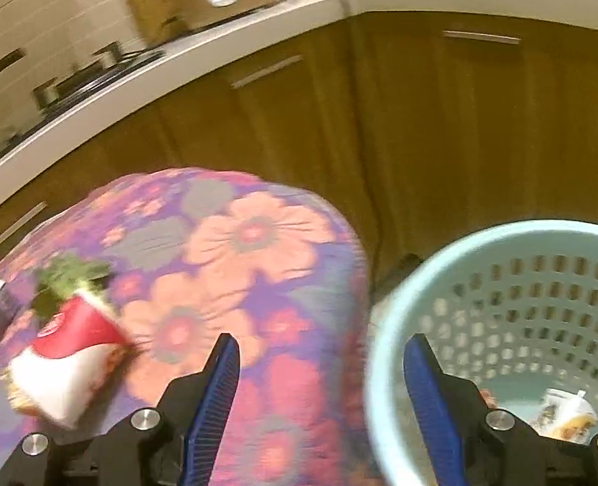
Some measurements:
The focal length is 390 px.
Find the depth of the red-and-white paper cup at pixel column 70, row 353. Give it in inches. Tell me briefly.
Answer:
7.6 in or so.
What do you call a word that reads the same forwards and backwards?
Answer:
It's called a palindrome, like "level".
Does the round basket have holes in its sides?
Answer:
Yes, its sides are covered in rows of small holes.
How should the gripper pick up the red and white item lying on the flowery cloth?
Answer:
Close the fingers gently around its sides, since it may crumple if squeezed hard.
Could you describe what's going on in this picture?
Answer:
A two-fingered gripper is pointed at a kitchen scene, with a surface covered in a purple, pink and orange flower pattern on the left. A red and white item lies on it beside something leafy and green, and a pale blue-green basket with some items inside stands to the right. Brown wooden cabinets under a light countertop fill the background.
